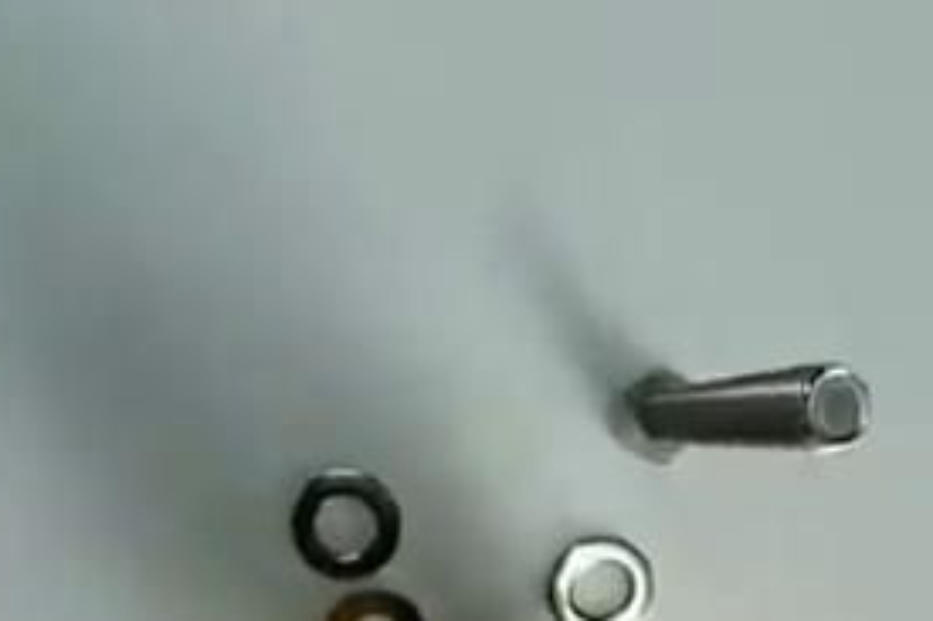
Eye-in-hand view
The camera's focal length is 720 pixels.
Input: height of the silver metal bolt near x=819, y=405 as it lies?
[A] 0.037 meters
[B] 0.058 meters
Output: B
